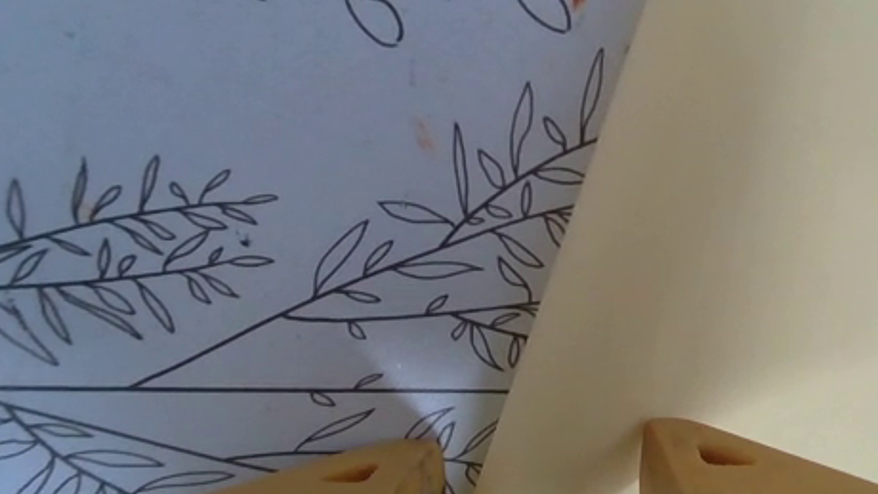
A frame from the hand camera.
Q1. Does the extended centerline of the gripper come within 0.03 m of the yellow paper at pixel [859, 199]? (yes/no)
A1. no

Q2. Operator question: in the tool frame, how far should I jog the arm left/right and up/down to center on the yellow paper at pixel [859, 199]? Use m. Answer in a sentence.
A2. It's 0.040 m to the right and 0.029 m up in the gripper's frame.

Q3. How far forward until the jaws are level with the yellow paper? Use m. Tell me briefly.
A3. Around 0.014 m to go.

